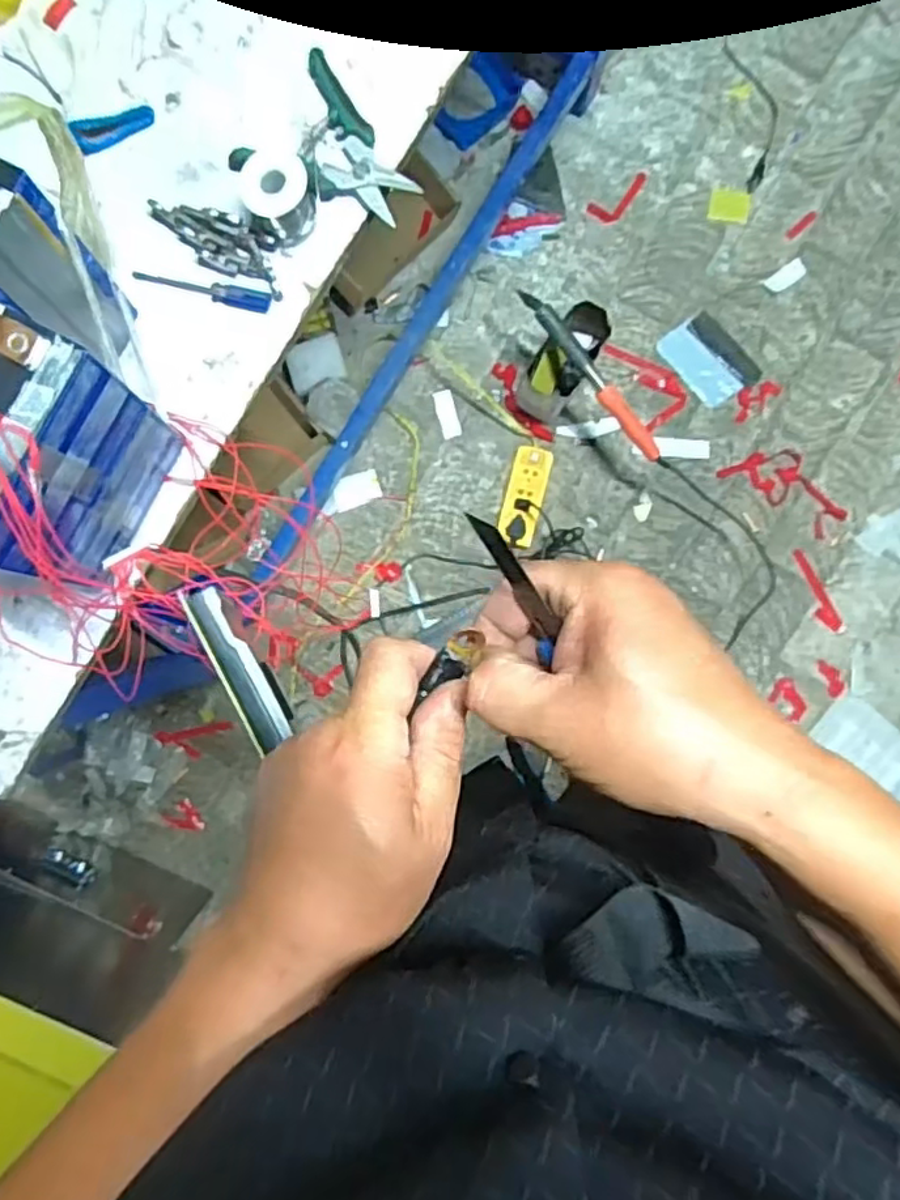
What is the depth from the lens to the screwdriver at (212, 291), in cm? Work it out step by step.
Edge pixels: (133, 277), (271, 304)
Actual size across the view ≈ 12.3 cm
Apparent size = sqrt((271 - 133)^2 + (304 - 277)^2) = 141 px
Focal length ≈ 770 px
Distance from the camera = focal length * actual size / apparent size = 770 * 12.3 / 141 = 67.2 cm
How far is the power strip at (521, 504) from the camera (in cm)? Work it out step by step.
Edge pixels: (537, 445), (512, 547)
Actual size across the view ≈ 18.4 cm
Apparent size = sqrt((537 - 512)^2 + (547 - 445)^2) = 105 px
Distance from the camera = focal length * actual size / apparent size = 770 * 18.4 / 105 = 134.9 cm
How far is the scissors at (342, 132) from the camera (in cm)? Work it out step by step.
Edge pixels: (310, 48), (417, 195)
Actual size across the view ≈ 15.2 cm
Apparent size = sqrt((417 - 310)^2 + (195 - 48)^2) = 182 px
Distance from the camera = focal length * actual size / apparent size = 770 * 15.2 / 182 = 64.3 cm
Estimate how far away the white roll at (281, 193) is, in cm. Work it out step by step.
Edge pixels: (286, 150), (286, 248)
Actual size across the view ≈ 8.0 cm
Apparent size = 248 - 150 = 98 px
Distance from the camera = focal length * actual size / apparent size = 770 * 8.0 / 98 = 62.9 cm
